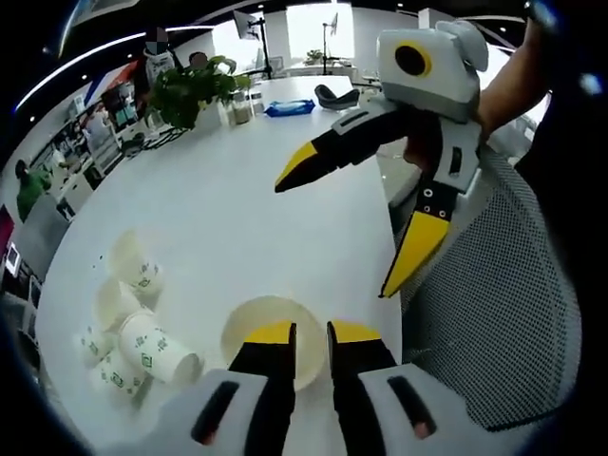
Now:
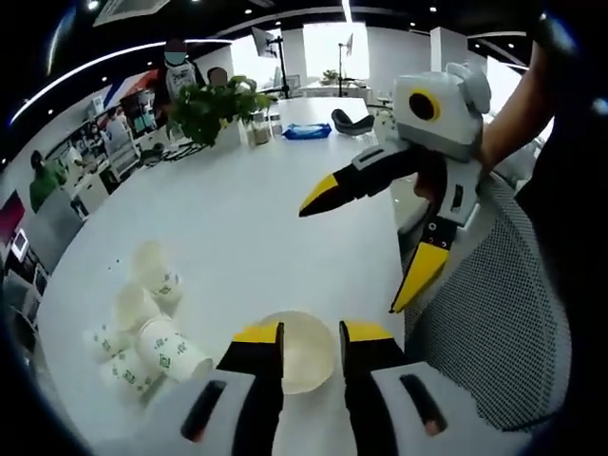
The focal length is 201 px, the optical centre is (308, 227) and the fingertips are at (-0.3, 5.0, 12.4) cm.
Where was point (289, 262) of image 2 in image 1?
[270, 243]
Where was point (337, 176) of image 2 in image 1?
[316, 143]
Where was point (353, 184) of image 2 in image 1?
[335, 151]
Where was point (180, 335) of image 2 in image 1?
[159, 330]
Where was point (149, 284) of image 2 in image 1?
[127, 277]
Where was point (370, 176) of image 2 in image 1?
[353, 141]
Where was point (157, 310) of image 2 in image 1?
[137, 304]
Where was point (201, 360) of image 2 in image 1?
[184, 356]
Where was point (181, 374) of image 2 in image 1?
[165, 374]
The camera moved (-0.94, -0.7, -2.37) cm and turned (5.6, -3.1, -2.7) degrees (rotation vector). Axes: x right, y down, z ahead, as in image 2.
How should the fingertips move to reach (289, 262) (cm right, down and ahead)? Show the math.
Same point in image 1: (270, 243)
Lens distortion: small
With the camera's turn undone = (270, 243) rotated by (-5.6, 3.1, 2.7) degrees = (280, 261)
Disparity in x = 280 - 289 = -9 px, too small to triangulate
Estimated depth ≈ 30.4 cm
Right of the camera ≈ -3.0 cm
Down from the camera ≈ 5.4 cm
From the fingertips = (right, down, depth) - fingertips = (-3.0, 5.4, 30.4) - (-0.3, 5.0, 12.4) = (-2.7, 0.4, 18.0) cm
Would closing now pinch that exact spot? no
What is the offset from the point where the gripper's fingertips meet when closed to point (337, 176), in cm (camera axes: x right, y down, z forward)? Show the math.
Same point in image 1: (316, 143)
Lens distortion: too large to triangulate
Estimated depth ≈ 18.7 cm
Right of the camera ≈ 2.8 cm
Down from the camera ≈ -4.9 cm
From the fingertips = (right, down, depth) - fingertips = (2.8, -4.9, 18.7) - (-0.3, 5.0, 12.4) = (3.1, -9.9, 6.3) cm
Would closing now pinch that exact spot? no
